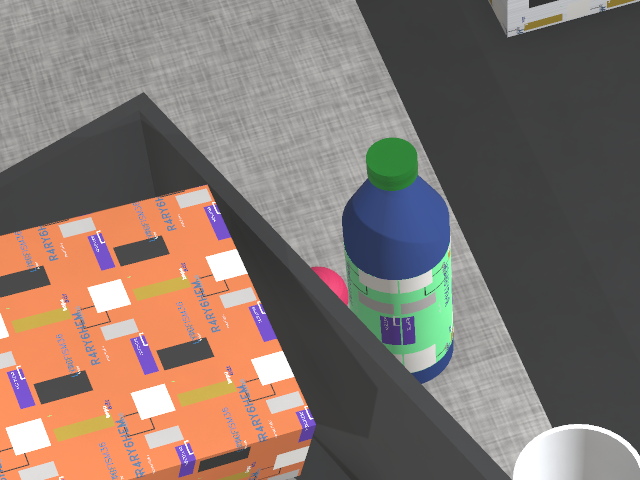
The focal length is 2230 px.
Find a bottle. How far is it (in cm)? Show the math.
Location: (401, 260)
Endpoints: (346, 263), (450, 259)
Apparent size = sqrt((450 - 346)^2 + (263 - 259)^2) = 104 px
Physical size: about 6.3 cm
Distance = focal length * physical size / apparent size = 2230 * 6.3 / 104 = 135.1 cm
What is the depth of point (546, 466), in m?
1.269
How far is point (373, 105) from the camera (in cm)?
157.0
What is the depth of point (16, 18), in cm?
164.8
